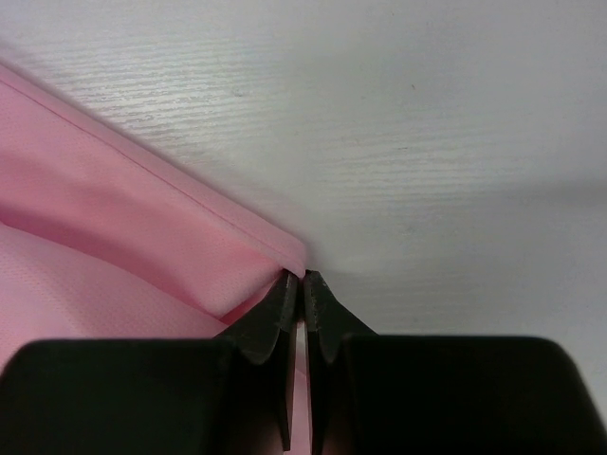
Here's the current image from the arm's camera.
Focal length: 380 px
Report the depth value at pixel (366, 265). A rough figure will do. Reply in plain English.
6 inches, roughly.
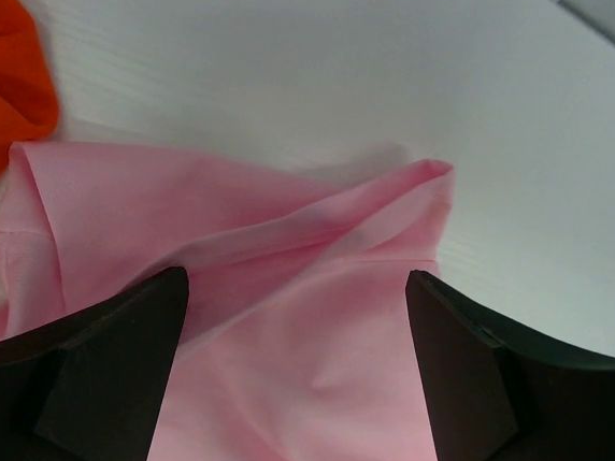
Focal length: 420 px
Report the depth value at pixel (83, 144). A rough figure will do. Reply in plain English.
6 inches, roughly.
